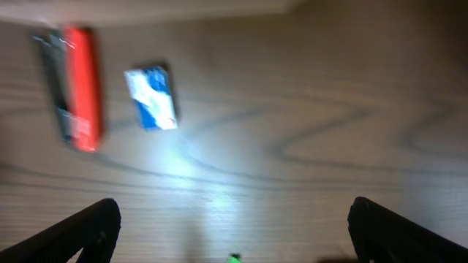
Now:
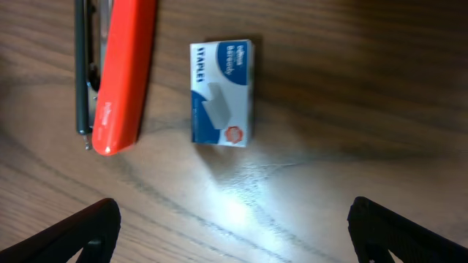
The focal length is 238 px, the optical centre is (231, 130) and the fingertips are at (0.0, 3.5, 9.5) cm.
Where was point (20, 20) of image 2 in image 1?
out of view
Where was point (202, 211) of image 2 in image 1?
[159, 169]
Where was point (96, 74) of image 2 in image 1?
[66, 101]
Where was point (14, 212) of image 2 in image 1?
[14, 215]
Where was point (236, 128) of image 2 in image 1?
[169, 119]
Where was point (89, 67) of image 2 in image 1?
[59, 97]
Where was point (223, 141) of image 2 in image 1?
[163, 127]
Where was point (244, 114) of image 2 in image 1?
[171, 110]
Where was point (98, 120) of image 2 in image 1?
[81, 132]
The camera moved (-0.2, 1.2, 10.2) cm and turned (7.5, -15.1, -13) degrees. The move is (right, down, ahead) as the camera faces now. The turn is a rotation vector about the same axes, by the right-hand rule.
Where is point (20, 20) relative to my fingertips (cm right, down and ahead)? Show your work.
In image 1: out of view, so can't triangulate
Depth ≈ 15.8 cm
Right of the camera ≈ -14.2 cm
Down from the camera ≈ -7.4 cm
From the fingertips = (right, down, depth) − fingertips = (-14.2, -7.4, 15.8) − (0.0, 3.5, 9.5) = (-14.2, -10.9, 6.3) cm
Would the fingertips close on that exact spot? no
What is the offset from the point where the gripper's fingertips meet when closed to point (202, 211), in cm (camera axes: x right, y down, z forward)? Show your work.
In image 1: (159, 169)
Lens distortion: small
With the camera's turn undone = (159, 169) rotated by (-7.5, 15.1, 13) degrees = (212, 189)
Parallax in y = 189 − 211 = -22 px
Pixels from centre = 189 − 130 = 59 px
Depth = (focal length × move down − pixels from centre × move ahead) ÷ parallax = (238 × 1.2 − 59 × 10.2) ÷ (-22) = (285.6 − 601.8) ÷ (-22) = -316.2 ÷ (-22) = 14.4 cm
Right of the camera = (x − centre x) × depth ÷ focal length = (202 − 231) × 14.4 ÷ 238 = -1.8 cm
Down from the camera = (y − centre y) × depth ÷ focal length = (211 − 130) × 14.4 ÷ 238 = 4.9 cm
From the fingertips = (right, down, depth) − fingertips = (-1.8, 4.9, 14.4) − (0.0, 3.5, 9.5) = (-1.8, 1.4, 4.9) cm
Would the fingertips close on that exact spot? no
